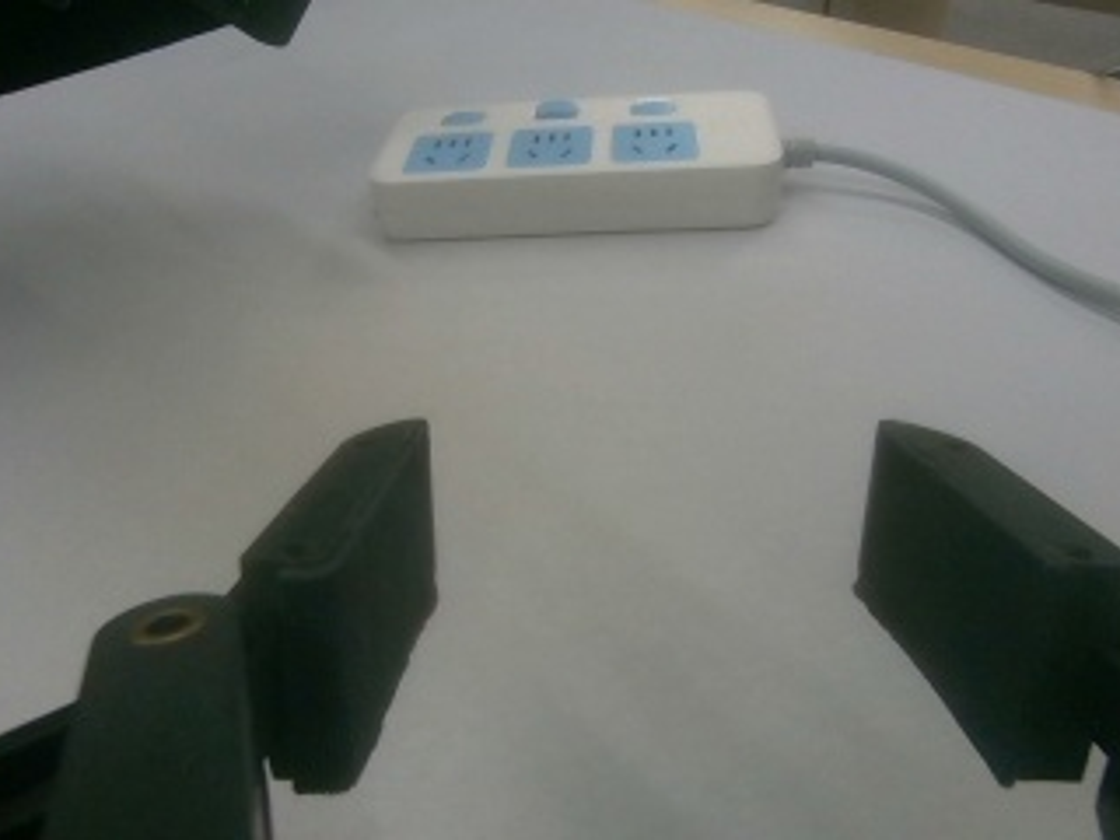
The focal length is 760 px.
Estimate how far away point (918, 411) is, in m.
0.233
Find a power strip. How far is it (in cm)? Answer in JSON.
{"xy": [603, 166], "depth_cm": 29.0}
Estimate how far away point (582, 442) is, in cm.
23.3
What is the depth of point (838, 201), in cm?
31.3
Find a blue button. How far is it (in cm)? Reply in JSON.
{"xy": [554, 110], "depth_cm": 32.2}
